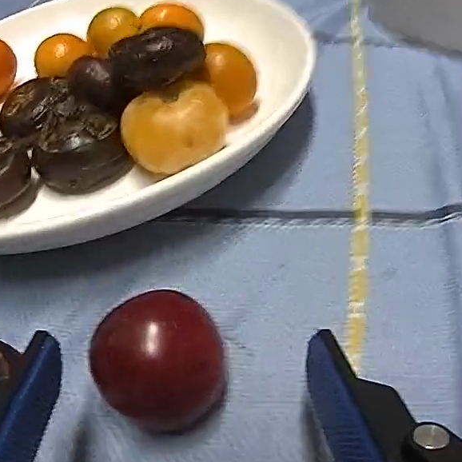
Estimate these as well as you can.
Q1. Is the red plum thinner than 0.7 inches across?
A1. no

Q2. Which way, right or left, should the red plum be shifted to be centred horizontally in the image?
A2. right

